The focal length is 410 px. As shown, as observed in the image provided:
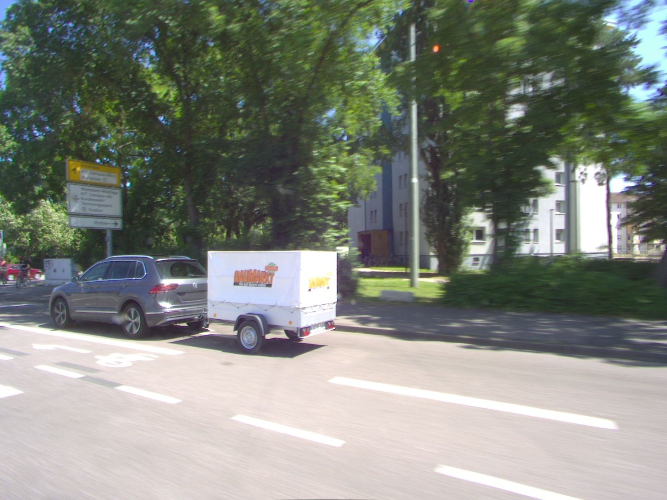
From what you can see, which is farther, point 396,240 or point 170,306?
point 396,240

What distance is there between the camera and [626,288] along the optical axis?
948 centimetres

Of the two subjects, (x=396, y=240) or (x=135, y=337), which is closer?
(x=135, y=337)

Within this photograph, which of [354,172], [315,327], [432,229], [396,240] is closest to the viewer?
[315,327]

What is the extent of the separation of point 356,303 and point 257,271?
6.17 meters

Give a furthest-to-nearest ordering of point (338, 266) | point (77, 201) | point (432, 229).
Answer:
point (432, 229) → point (77, 201) → point (338, 266)

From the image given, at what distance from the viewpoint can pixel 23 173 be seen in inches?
842

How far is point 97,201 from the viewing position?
17.8 m

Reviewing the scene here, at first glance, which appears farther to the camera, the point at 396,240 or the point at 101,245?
the point at 396,240

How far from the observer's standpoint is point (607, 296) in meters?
9.61

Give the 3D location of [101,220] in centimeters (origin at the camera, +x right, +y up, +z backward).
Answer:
(-1024, 124, -1786)

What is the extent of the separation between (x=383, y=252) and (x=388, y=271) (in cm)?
801

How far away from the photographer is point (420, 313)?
1052 centimetres

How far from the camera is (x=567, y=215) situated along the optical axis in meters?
40.2

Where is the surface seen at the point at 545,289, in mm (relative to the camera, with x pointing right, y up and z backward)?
(5323, -961, -10385)

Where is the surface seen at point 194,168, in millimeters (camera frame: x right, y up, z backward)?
(-6435, 3608, -18813)

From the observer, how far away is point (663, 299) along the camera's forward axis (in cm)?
924

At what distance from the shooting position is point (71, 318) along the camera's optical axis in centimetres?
910

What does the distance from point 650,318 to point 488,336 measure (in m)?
4.20

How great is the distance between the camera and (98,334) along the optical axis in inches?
335

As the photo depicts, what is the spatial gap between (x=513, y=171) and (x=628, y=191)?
1329 cm

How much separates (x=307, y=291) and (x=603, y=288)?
7.49m

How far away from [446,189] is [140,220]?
1908 cm
